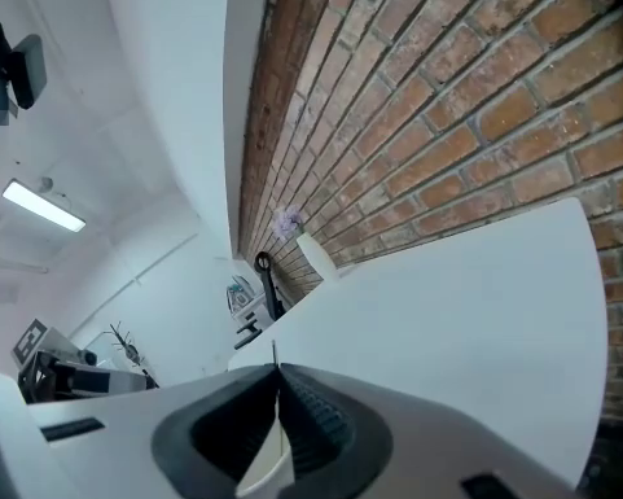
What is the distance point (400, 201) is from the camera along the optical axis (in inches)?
19.28

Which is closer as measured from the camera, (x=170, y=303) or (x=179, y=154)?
(x=179, y=154)

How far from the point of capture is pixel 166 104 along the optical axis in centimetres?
87.0

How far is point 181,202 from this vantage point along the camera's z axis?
2.916 m

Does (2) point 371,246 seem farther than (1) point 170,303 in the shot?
No

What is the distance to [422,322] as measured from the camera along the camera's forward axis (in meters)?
0.263

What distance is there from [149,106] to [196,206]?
1.539 metres

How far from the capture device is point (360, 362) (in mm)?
269

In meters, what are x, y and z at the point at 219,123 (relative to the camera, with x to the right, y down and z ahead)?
(-0.319, -0.474, 0.611)

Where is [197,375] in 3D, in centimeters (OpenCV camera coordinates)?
(-171.5, 195.3, 233.1)

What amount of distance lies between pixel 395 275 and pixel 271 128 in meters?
0.654

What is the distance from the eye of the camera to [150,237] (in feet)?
8.463

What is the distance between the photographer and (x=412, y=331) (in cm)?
26.1

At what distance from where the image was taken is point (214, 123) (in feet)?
2.090

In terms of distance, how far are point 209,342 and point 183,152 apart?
264.7cm

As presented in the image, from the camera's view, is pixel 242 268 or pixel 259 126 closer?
pixel 259 126

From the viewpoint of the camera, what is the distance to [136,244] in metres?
2.456

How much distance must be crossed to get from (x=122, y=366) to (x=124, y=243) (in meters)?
2.070

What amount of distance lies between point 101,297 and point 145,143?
251.4 cm

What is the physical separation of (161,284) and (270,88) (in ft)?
10.297

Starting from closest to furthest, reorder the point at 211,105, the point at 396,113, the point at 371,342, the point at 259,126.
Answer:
the point at 371,342 < the point at 396,113 < the point at 211,105 < the point at 259,126

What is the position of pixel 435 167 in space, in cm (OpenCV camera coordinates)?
(26.2, -17.1, 37.6)

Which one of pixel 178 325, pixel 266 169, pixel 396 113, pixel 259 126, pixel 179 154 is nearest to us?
pixel 396 113
